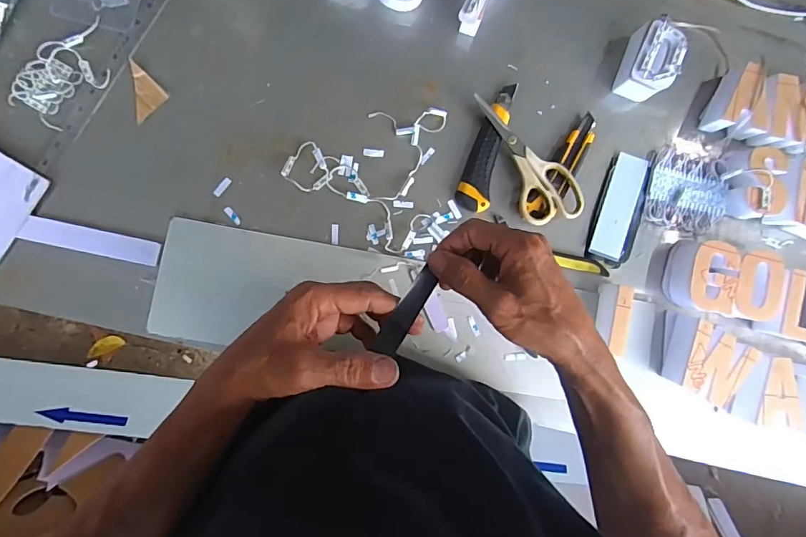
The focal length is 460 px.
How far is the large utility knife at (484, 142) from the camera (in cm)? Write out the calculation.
Edges: (503, 86), (474, 214)
Actual span parallel to the image plane ≈ 16.5 cm
Span in the image = sqrt((503 - 474)^2 + (214 - 86)^2) = 131 px
Depth = focal length * actual span / span in the image = 460 * 16.5 / 131 = 57.9 cm
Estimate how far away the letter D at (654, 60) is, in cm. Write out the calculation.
Edges: (667, 18), (635, 102)
Actual span parallel to the image plane ≈ 11.5 cm
Span in the image = sqrt((667 - 635)^2 + (102 - 18)^2) = 90 px
Depth = focal length * actual span / span in the image = 460 * 11.5 / 90 = 58.8 cm
